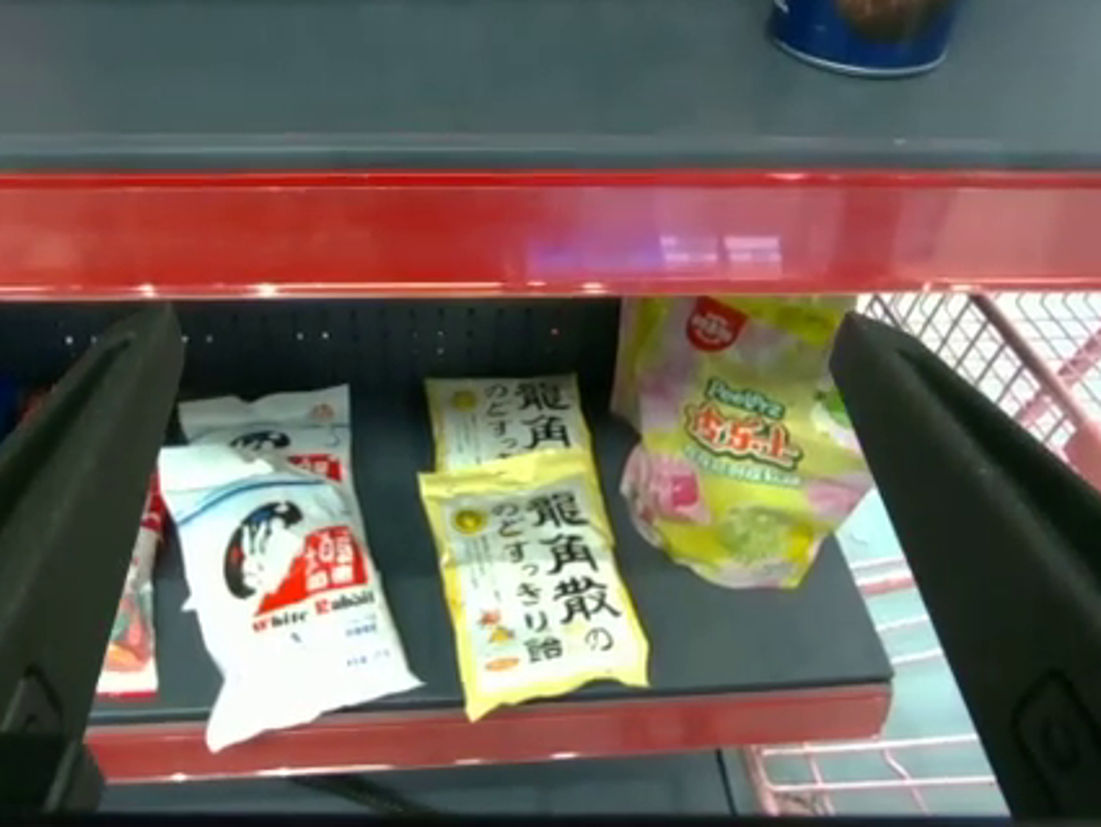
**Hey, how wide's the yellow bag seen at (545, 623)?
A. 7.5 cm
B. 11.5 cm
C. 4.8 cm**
B. 11.5 cm

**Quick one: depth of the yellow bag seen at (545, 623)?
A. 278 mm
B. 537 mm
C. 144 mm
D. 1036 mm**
B. 537 mm

